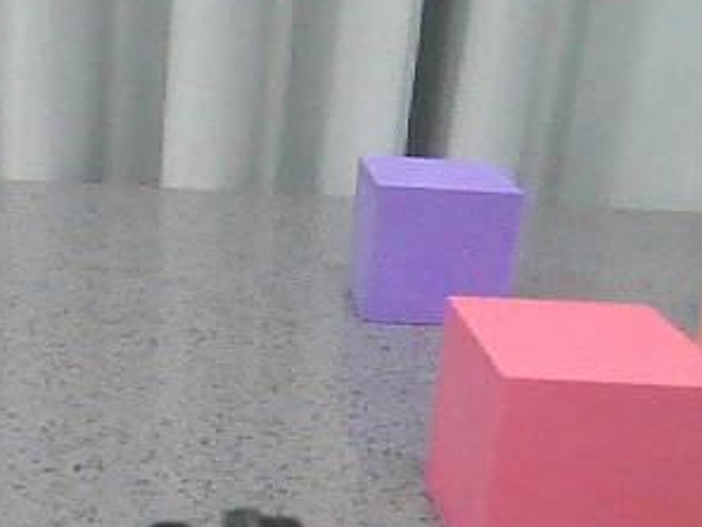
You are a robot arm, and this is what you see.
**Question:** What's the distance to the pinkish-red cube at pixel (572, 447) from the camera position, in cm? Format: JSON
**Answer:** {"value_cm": 29.6}

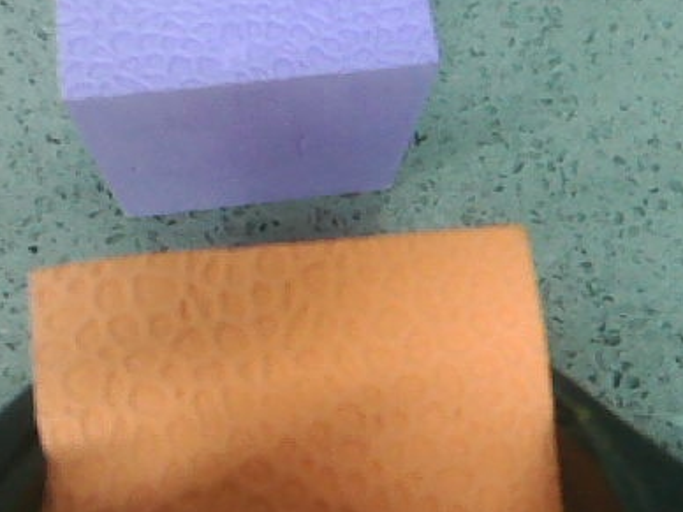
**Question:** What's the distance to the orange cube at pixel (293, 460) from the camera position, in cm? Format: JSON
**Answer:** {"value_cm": 9.5}

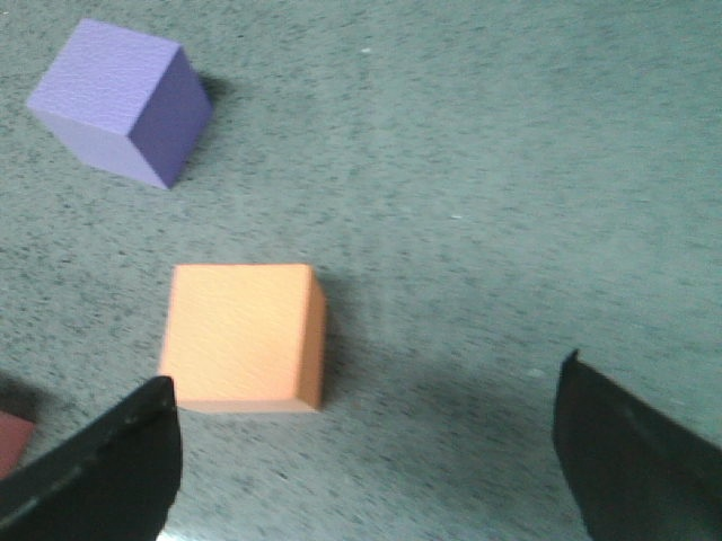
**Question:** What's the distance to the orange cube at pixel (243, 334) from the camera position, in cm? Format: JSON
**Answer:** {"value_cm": 23.6}

